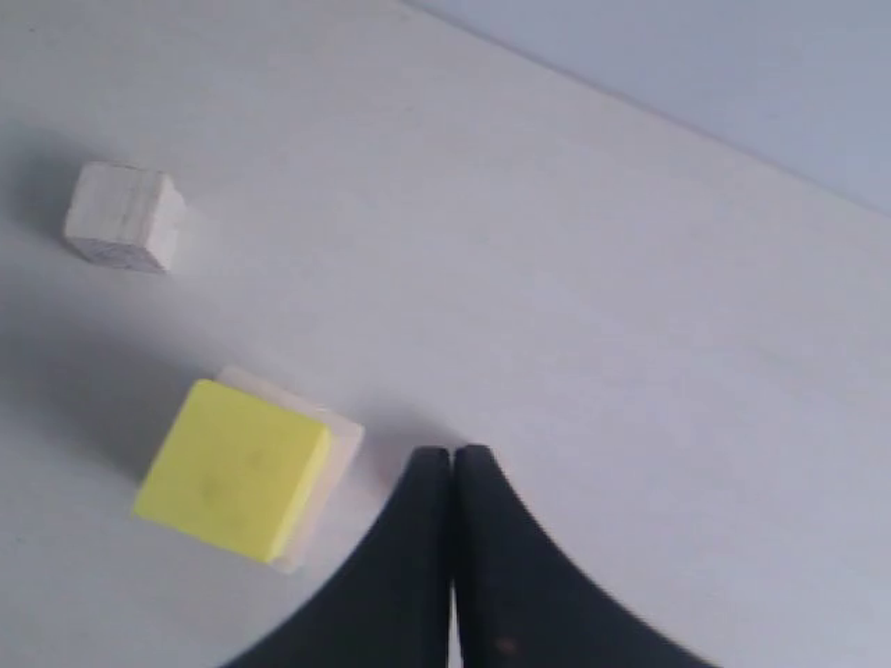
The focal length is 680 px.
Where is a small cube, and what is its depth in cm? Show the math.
Pixel: (125, 215)
Edges: (113, 266), (136, 168)
Apparent size = √((136 − 113)² + (266 − 168)²) = 101 px
Physical size ≈ 6.4 cm
Distance from the camera = focal length × physical size ÷ apparent size = 680 × 6.4 ÷ 101 = 43.1 cm
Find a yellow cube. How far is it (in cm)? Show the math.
Pixel: (240, 462)
Edges: (164, 443), (307, 498)
Apparent size = √((307 − 164)² + (498 − 443)²) = 153 px
Physical size ≈ 6.5 cm
Distance from the camera = focal length × physical size ÷ apparent size = 680 × 6.5 ÷ 153 = 28.9 cm
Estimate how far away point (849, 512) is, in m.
0.442
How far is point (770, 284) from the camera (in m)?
0.480
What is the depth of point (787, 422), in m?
0.455
